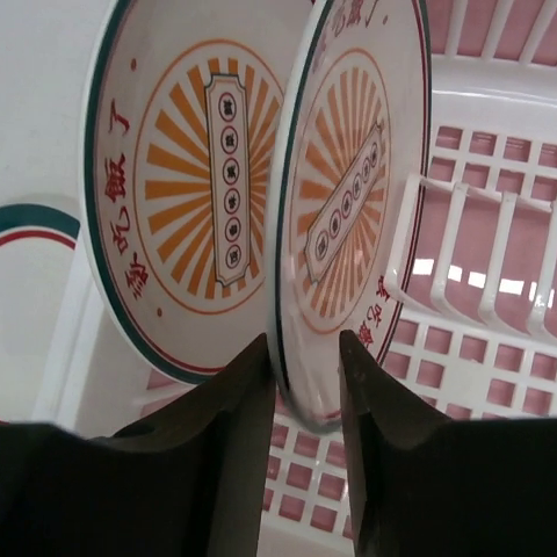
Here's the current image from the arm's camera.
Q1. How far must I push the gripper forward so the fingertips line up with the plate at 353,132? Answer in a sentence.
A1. Depth-wise, along the approach, the plate at 353,132 lies in front of the fingers by 68 millimeters.

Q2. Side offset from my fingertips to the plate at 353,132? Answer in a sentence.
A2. To line the gripper up with the plate at 353,132, it needs to move 16 millimeters to the right.

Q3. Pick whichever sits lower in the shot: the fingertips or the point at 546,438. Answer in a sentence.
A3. The point at 546,438 is lower in the shot.

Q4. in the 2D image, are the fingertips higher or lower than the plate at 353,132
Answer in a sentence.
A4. In the 2D image, the fingertips appear lower than the plate at 353,132.

